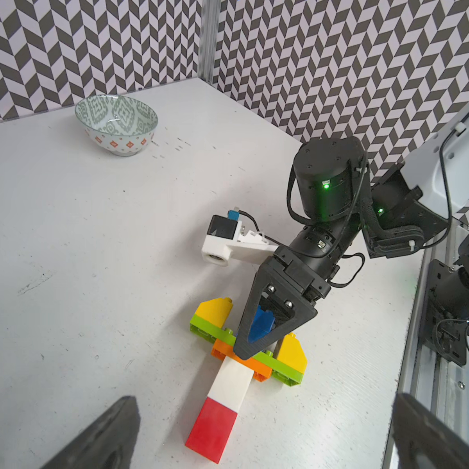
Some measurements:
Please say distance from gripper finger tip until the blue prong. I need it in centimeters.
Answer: 15.2 centimetres away.
